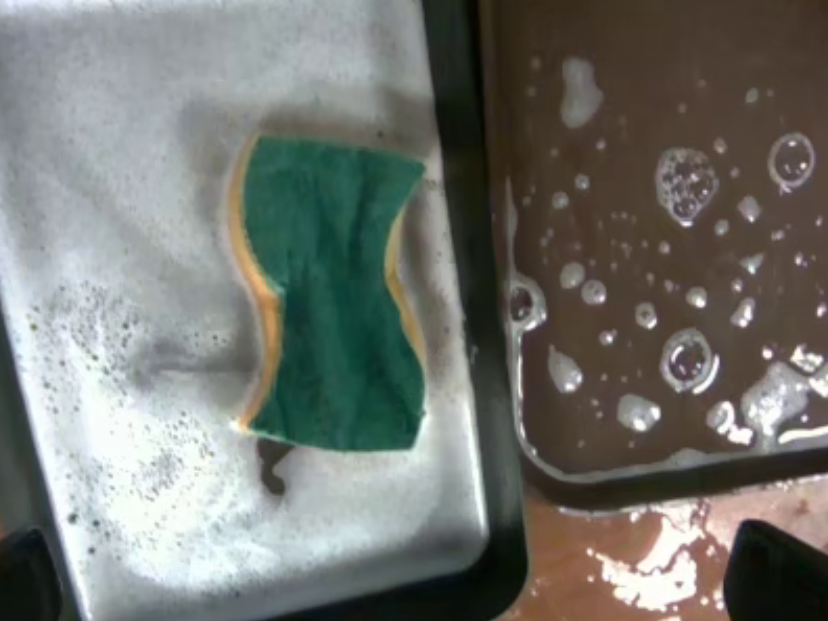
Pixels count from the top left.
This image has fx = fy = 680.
Prompt: What's the distance from my viewpoint to the trays seen at (647,477)? Roughly is fine.
Response: approximately 32 cm

Prompt: left or right of the gripper, the trays seen at (647,477)?
Response: right

